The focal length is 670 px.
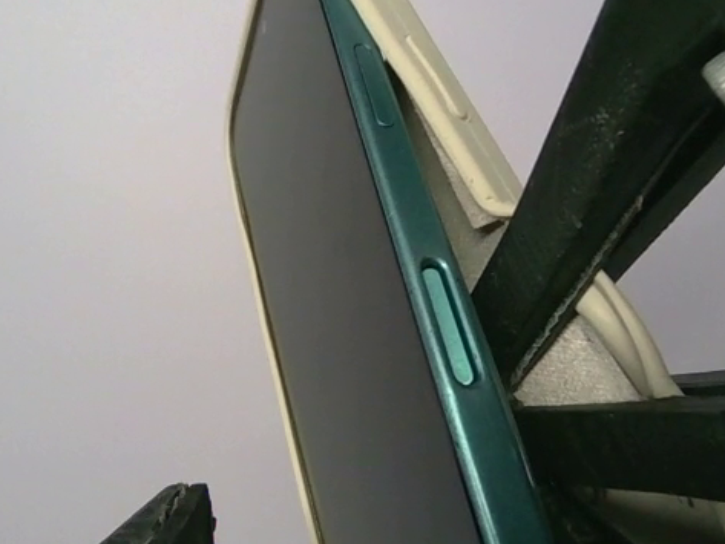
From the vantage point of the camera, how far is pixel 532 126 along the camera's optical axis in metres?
0.439

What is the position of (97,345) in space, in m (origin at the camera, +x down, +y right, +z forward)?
(0.049, -0.178, 0.441)

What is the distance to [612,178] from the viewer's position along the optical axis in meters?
0.070

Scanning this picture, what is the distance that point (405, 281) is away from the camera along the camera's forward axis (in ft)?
0.299

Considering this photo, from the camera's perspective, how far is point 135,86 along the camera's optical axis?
0.411 meters

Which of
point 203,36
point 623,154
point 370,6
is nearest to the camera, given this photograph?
point 623,154

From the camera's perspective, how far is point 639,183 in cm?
7.2

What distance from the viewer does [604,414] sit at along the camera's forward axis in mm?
77

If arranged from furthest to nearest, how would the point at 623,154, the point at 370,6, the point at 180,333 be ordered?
the point at 180,333 > the point at 370,6 > the point at 623,154

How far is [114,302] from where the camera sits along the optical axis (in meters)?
0.436

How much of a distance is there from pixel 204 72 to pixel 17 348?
0.727 feet

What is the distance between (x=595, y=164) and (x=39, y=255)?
0.428 m

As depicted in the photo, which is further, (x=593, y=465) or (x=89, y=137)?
(x=89, y=137)

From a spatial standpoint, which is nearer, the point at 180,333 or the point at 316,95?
the point at 316,95

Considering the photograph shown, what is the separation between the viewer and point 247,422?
1.497 feet

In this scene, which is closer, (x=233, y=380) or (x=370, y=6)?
(x=370, y=6)

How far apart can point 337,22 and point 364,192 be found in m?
0.032

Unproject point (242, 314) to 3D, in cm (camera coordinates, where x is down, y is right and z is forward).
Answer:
(2.9, -8.0, 44.2)

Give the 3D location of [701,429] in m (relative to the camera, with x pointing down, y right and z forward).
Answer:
(0.016, 0.034, 0.067)

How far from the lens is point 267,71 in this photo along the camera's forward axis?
0.502 ft

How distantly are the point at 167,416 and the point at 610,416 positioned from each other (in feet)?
1.370

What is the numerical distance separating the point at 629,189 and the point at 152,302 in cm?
40.4

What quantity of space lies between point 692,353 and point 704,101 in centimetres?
45.6
